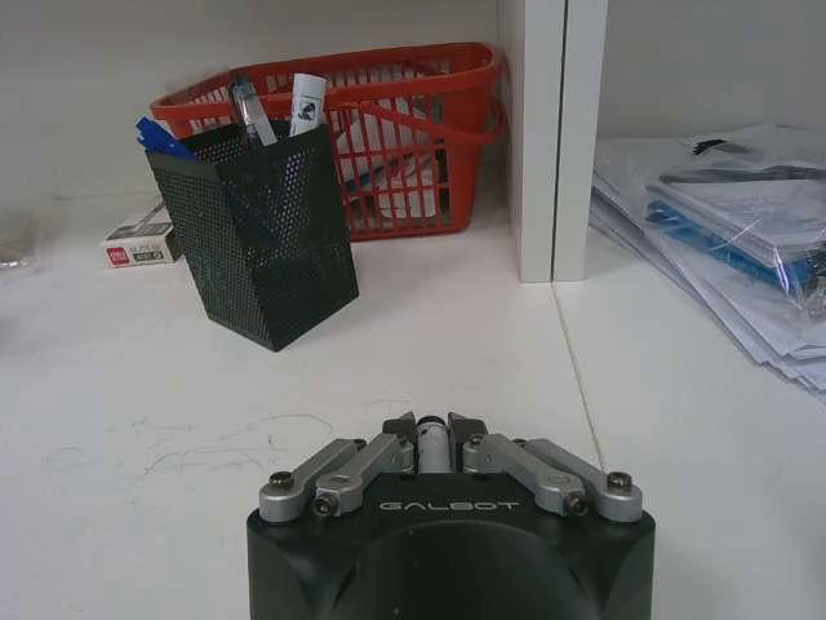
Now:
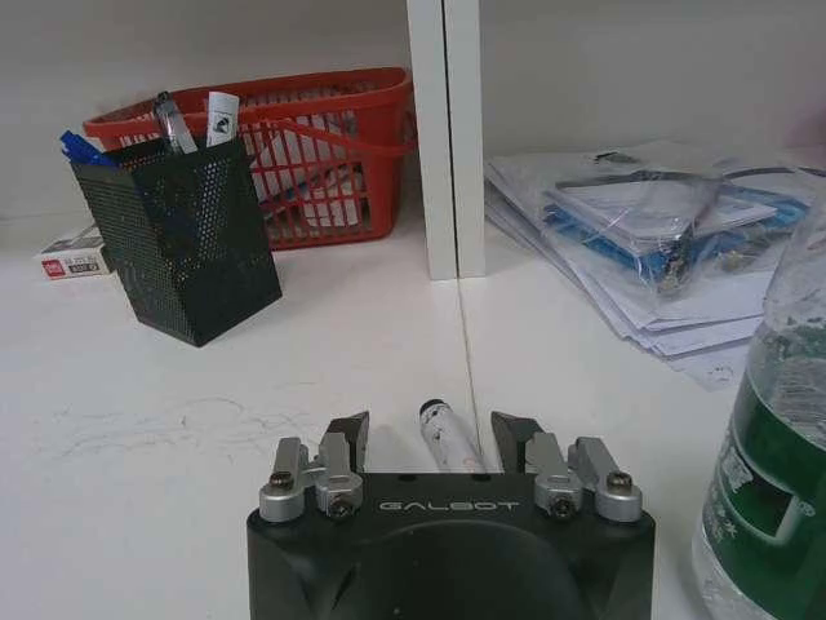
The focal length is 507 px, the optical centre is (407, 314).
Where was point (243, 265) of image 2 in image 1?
[322, 264]
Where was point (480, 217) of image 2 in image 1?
[585, 216]
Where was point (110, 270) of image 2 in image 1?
[174, 258]
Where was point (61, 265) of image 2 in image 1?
[125, 253]
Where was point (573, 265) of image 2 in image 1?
[689, 274]
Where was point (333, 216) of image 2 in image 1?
[410, 207]
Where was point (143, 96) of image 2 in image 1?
[211, 72]
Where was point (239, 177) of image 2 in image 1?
[323, 170]
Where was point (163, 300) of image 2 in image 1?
[239, 301]
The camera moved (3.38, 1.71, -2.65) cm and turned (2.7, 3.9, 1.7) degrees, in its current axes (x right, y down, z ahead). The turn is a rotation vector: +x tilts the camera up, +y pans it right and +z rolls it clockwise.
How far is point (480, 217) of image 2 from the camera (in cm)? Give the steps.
In image 1: (585, 216)
Lens distortion: small
With the camera's turn undone = (585, 216) rotated by (-2.7, -3.9, -1.7) degrees = (543, 238)
Parallax in x = 543 - 480 = 63 px
Pixels from centre = 543 - 407 = 136 px
Depth = (focal length * move right - pixels from centre * move ahead) / parallax = (507 * 3.38 - 136 * (-2.65)) / 63 = (1713.66 - (-360.4)) / 63 = 2074.06 / 63 = 32.9 cm
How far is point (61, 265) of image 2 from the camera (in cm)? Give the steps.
In image 1: (125, 253)
Lens distortion: small
With the camera's turn undone = (125, 253) rotated by (-2.7, -3.9, -1.7) degrees = (78, 284)
Parallax in y = 284 - 265 = 19 px
Pixels from centre = 284 - 314 = -30 px
Depth = (focal length * move down - pixels from centre * move ahead) / parallax = (507 * 1.71 - (-30) * (-2.65)) / 19 = (866.97 - 79.5) / 19 = 787.47 / 19 = 41.4 cm
